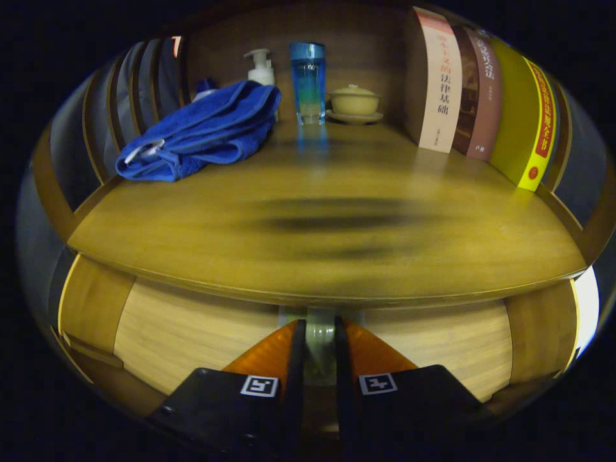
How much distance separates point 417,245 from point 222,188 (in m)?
0.136

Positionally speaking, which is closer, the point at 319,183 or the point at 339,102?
the point at 319,183

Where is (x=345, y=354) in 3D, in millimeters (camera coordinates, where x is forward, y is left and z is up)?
(86, -18, -70)

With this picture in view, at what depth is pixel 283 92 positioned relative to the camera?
0.977 feet

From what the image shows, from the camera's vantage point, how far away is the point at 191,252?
0.321 ft

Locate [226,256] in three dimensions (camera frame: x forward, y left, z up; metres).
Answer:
(0.094, 0.039, -0.014)

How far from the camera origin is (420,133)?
0.189 metres

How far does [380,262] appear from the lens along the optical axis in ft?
0.282

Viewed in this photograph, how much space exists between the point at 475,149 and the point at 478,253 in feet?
0.659

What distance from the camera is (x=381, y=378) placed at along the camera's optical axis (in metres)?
0.058

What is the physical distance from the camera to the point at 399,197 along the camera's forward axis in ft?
0.402

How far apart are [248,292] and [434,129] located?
0.248 metres

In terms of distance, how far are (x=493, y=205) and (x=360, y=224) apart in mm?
117

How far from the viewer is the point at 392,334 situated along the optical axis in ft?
0.532

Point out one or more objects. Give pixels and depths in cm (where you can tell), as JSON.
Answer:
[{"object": "blue bottle", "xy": [308, 79]}, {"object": "blue towel", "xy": [201, 131], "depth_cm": 15.0}, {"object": "pale drawer handle", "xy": [321, 330]}, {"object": "countertop", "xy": [324, 218], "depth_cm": 11.1}]

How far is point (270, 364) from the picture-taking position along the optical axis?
0.260 feet

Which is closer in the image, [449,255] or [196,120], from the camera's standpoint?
[449,255]

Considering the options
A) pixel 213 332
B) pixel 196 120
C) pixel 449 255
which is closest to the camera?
pixel 449 255
